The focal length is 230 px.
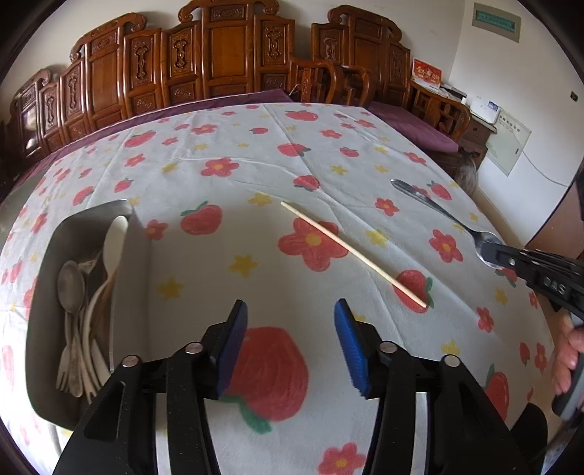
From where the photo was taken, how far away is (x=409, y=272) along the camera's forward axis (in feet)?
0.701

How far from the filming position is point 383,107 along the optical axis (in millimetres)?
968

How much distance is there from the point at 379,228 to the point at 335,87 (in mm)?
591

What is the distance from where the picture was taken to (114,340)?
98 mm

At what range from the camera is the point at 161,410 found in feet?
0.376

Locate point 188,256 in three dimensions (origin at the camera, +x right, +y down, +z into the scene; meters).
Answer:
(-0.101, 0.008, 0.204)

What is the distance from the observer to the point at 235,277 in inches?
7.69

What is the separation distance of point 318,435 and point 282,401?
0.127 feet

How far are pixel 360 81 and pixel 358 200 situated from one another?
73.3 centimetres

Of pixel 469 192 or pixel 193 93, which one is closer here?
pixel 193 93

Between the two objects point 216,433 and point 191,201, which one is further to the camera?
point 191,201

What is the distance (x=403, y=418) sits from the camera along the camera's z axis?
1.64 inches

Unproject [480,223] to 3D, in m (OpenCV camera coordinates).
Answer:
(0.330, -0.044, 0.288)

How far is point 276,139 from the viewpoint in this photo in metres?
0.366

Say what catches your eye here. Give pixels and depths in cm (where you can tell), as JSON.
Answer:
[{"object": "single wooden chopstick", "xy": [354, 253], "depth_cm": 22.2}, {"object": "grey utensil tray", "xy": [47, 328]}]

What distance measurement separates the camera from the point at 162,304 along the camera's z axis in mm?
170

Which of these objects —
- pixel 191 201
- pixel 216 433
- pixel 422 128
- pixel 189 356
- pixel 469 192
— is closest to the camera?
pixel 189 356

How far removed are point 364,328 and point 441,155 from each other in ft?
3.681
